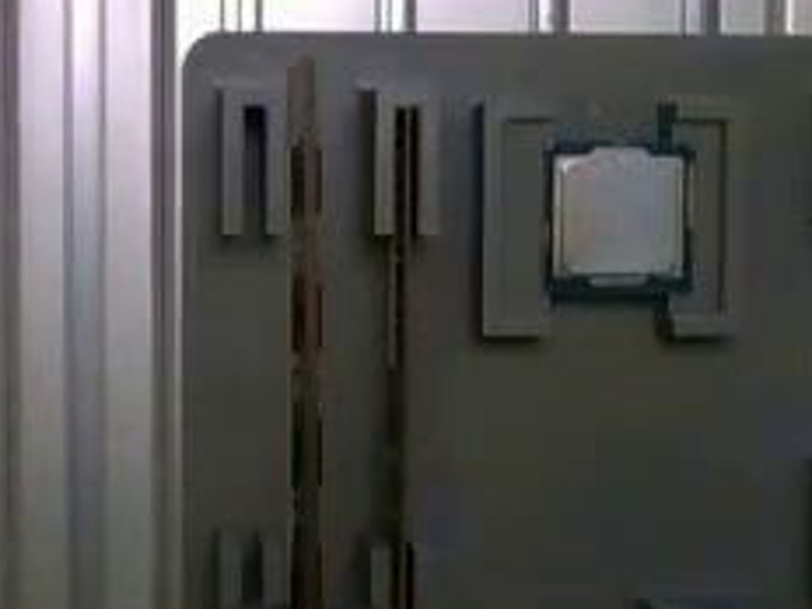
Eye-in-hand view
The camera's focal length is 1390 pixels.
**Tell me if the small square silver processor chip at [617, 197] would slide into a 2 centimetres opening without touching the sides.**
no

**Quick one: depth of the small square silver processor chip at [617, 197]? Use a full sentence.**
The small square silver processor chip at [617, 197] sits 33.4 centimetres from the camera.

